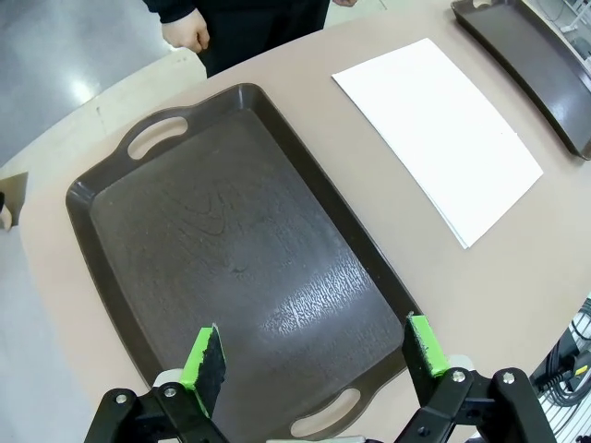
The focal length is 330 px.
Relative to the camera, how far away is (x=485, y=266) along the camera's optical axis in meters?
0.386

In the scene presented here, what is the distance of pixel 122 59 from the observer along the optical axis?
4.999 feet

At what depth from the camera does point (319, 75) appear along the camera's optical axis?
1.434 feet

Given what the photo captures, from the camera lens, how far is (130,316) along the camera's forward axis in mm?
338

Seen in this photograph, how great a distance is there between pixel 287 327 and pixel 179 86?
1.554 meters

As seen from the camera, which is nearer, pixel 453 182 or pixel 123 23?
pixel 453 182

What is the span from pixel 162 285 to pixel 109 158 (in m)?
0.181

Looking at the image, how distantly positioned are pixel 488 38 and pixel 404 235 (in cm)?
46.6

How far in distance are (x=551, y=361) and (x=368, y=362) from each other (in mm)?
425

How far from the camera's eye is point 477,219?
401mm

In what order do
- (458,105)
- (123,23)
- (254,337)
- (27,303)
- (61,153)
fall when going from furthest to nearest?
1. (123,23)
2. (61,153)
3. (27,303)
4. (458,105)
5. (254,337)

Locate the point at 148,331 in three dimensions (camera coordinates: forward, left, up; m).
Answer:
(0.339, 0.170, -0.108)

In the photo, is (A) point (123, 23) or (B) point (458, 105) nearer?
(B) point (458, 105)

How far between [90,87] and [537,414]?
2076 millimetres

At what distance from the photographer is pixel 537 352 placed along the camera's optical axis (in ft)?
1.190

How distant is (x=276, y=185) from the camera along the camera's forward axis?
0.390 meters

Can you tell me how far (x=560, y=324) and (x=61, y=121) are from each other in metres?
2.147

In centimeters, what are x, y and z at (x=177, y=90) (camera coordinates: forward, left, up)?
(149.4, 60.8, 72.8)

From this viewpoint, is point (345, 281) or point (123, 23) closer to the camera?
point (345, 281)

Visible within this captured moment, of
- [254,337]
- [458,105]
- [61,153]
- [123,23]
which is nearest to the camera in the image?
[254,337]

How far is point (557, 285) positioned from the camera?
1.273 ft

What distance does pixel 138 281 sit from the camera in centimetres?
35.1

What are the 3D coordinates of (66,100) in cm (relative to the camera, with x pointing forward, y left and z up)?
(145.4, 131.3, 76.8)
